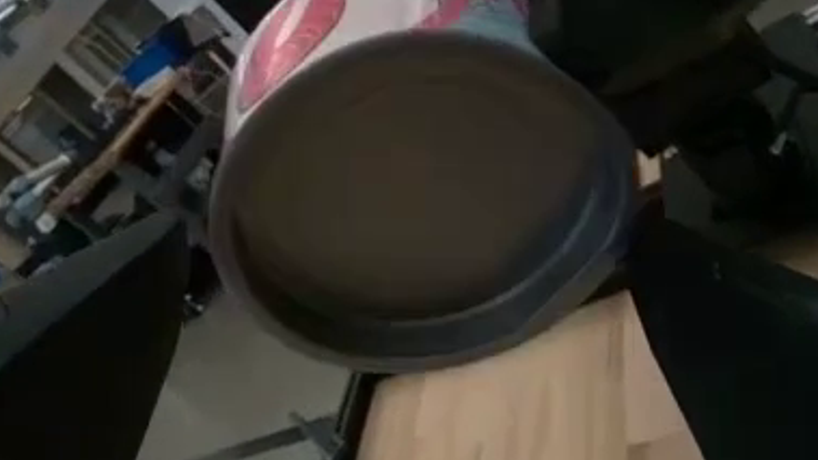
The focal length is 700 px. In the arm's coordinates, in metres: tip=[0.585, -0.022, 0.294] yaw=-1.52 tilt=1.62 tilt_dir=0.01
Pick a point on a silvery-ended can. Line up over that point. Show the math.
Silvery-ended can: pixel (426, 180)
Going straight down, the gripper lands at: (425, 253)
Error right in the picture ≈ 0.008 m
Error up in the picture ≈ -0.002 m
Picture right, in the arm's axes = (cos(yaw), sin(yaw)) = (cos(-1.52), sin(-1.52)) = (0.051, -0.999)
Picture up, in the arm's axes = (-sin(yaw), cos(yaw)) = (0.999, 0.051)
Move = error right × picture right + error up × picture up = 0.008 × (0.051, -0.999) + (-0.002) × (0.999, 0.051) = (-0.002, -0.008) m
New position = tip + move = (0.585, -0.022) + (-0.002, -0.008) = (0.583, -0.030) m
Length of the move = √((-0.002)² + (-0.008)²) = 0.008 m
Lined up already (within 0.02 m)? 0.008 < 0.02, so yes
